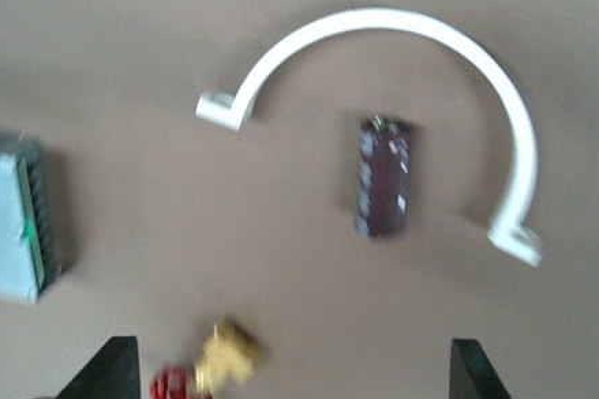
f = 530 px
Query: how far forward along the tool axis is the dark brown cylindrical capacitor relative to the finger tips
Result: about 11.4 cm
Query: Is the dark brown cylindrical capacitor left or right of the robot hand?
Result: right
